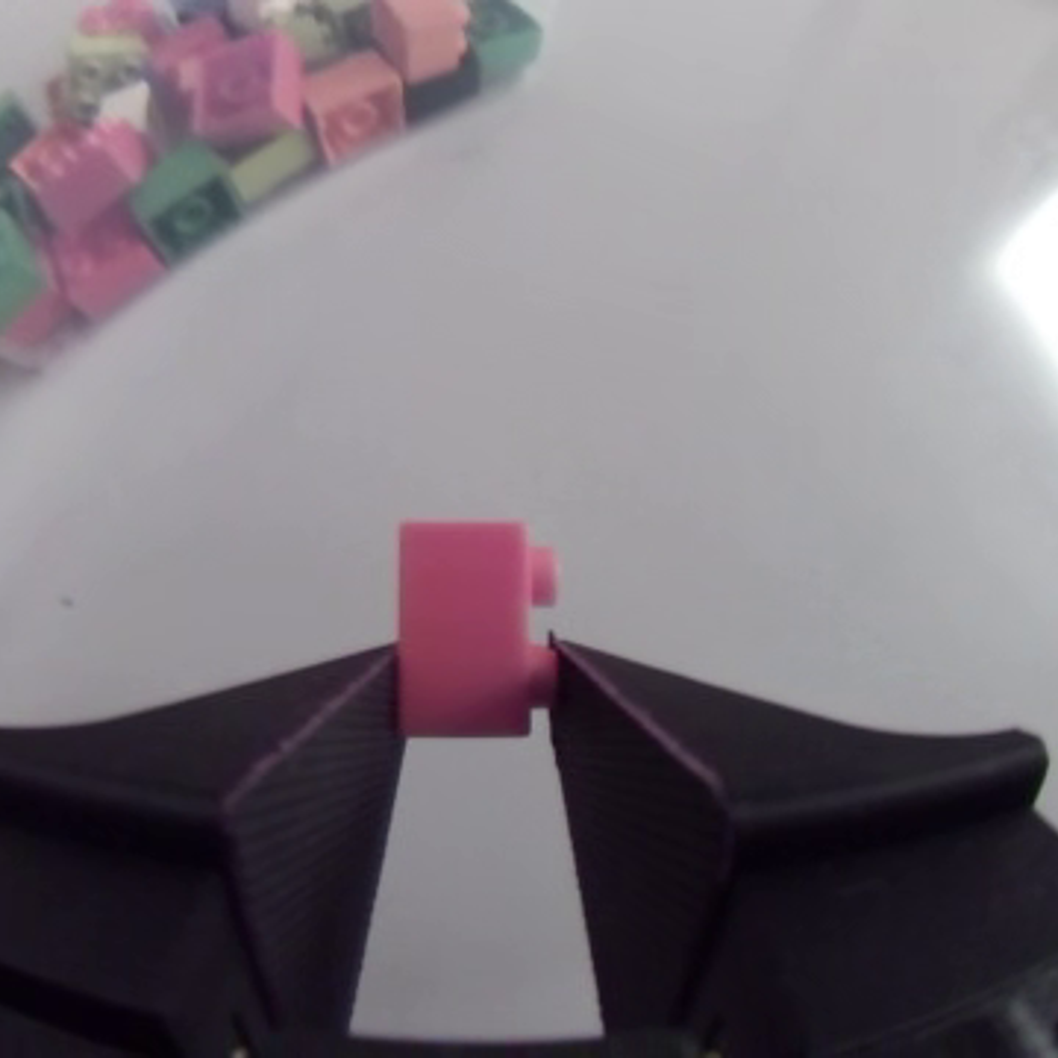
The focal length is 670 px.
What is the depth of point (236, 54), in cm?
17.2
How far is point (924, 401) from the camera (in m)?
0.197
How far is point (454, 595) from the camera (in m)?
0.095
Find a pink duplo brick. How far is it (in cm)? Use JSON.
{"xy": [462, 592], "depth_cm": 9.4}
